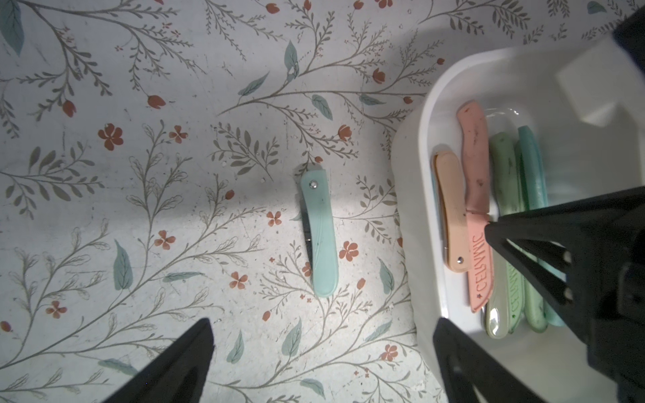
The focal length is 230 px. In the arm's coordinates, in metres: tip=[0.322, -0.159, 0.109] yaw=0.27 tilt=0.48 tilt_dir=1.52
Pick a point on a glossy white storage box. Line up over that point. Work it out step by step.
Glossy white storage box: pixel (585, 157)
Spot straight below the gripper: (304, 264)
Gap right in the picture ≈ 0.220 m
Gap up in the picture ≈ 0.080 m
Picture right, in the arm's axes = (cos(yaw), sin(yaw)) = (cos(0.27), sin(0.27)) = (0.964, 0.267)
Picture up, in the arm's axes = (-sin(yaw), cos(yaw)) = (-0.267, 0.964)
Move = gap right × picture right + gap up × picture up = 0.220 × (0.964, 0.267) + 0.080 × (-0.267, 0.964) = (0.191, 0.136) m
New position = tip + move = (0.322, -0.159) + (0.191, 0.136) = (0.513, -0.023) m
Distance to move = √(0.191² + 0.136²) = 0.234 m
Lined up before moving (within 0.02 m)? 0.234 ≥ 0.02, so no
